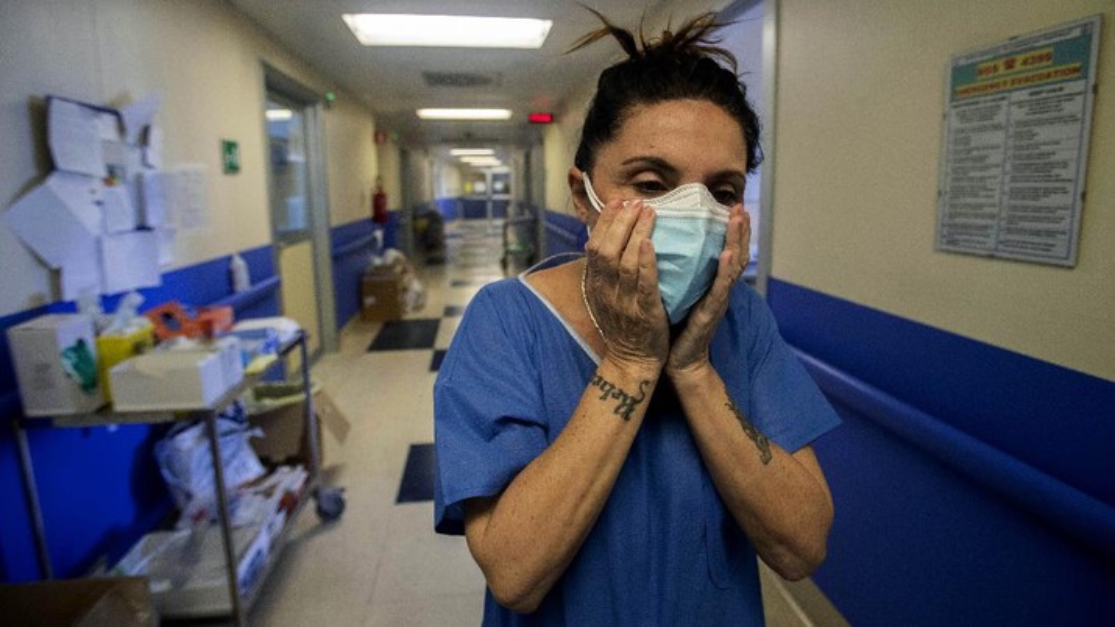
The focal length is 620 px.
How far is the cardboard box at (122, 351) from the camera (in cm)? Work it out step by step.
Edge pixels: (150, 323), (101, 388)
Real size ≈ 22.3 cm
Size in the image = √((150 - 101)² + (388 - 323)²) = 81 px
Distance = focal length × real size / size in the image = 620 × 22.3 / 81 = 170.7 cm
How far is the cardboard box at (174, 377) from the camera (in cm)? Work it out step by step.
Edge pixels: (109, 383), (241, 376)
Real size ≈ 35.5 cm
Size in the image = √((241 - 109)² + (383 - 376)²) = 132 px
Distance = focal length × real size / size in the image = 620 × 35.5 / 132 = 166.7 cm
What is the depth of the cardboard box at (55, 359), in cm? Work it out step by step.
Edge pixels: (48, 313), (61, 416)
Real size ≈ 26.2 cm
Size in the image = √((61 - 48)² + (416 - 313)²) = 104 px
Distance = focal length × real size / size in the image = 620 × 26.2 / 104 = 156.2 cm
